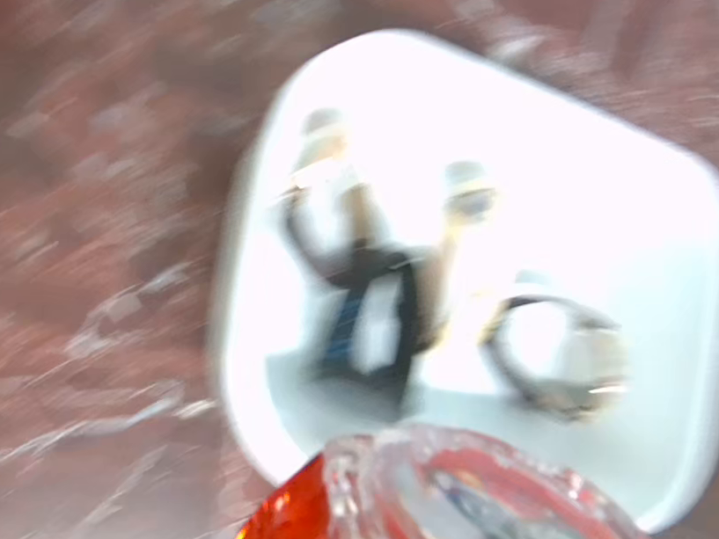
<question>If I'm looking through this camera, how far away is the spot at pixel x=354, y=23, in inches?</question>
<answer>I'd say 12.2 inches.</answer>
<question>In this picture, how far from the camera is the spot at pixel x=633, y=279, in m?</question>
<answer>The spot at pixel x=633, y=279 sits about 0.362 meters away.</answer>
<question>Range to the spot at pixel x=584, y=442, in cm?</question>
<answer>Looks like 35.1 centimeters.</answer>
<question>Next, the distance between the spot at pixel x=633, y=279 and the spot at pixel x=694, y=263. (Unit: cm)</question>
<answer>~2.8 centimeters</answer>
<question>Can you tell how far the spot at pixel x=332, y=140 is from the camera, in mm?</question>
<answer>Maybe 258 millimeters.</answer>
